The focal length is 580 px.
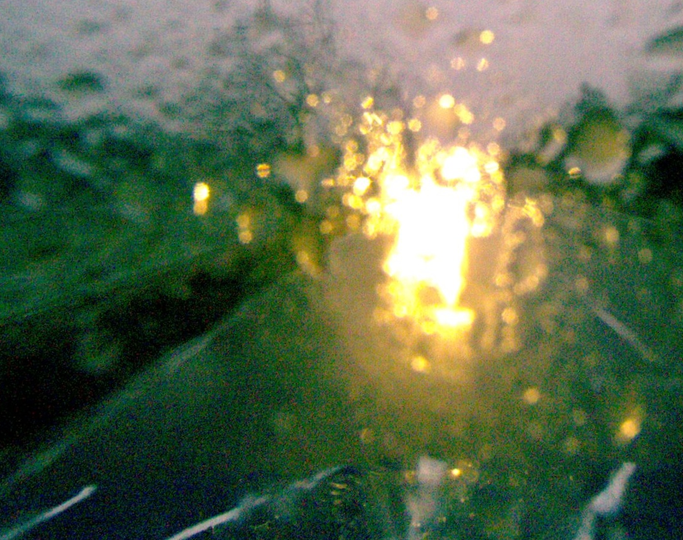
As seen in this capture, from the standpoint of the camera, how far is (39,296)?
24.5 metres

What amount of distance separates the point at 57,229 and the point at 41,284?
36722mm

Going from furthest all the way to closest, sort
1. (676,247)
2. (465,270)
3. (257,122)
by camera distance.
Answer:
1. (257,122)
2. (676,247)
3. (465,270)

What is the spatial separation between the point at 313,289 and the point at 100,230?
171 feet

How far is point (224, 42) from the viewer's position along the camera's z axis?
78.9 feet

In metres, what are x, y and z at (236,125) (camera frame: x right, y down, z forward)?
(-4.07, -5.84, 23.65)

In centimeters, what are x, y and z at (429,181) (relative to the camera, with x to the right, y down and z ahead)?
(393, -382, 2463)

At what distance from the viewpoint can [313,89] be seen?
26.7 metres

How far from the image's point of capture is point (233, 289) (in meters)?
8.69

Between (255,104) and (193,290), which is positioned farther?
(255,104)

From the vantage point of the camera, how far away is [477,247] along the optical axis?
11.8 metres

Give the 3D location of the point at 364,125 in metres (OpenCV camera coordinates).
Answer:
(2.68, -14.89, 58.49)

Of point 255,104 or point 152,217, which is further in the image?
point 152,217

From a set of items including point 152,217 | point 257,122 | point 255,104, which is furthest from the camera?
point 152,217

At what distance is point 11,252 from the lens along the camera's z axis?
42331mm

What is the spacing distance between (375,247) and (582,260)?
4.50 meters

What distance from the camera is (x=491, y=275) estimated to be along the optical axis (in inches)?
345

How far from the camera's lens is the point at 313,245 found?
12.9 meters

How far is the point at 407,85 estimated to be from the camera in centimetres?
5458

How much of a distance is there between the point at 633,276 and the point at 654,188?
20.8 metres

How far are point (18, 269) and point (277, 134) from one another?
16.7 meters

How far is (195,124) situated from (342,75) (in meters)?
6.68

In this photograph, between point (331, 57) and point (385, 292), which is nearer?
point (385, 292)
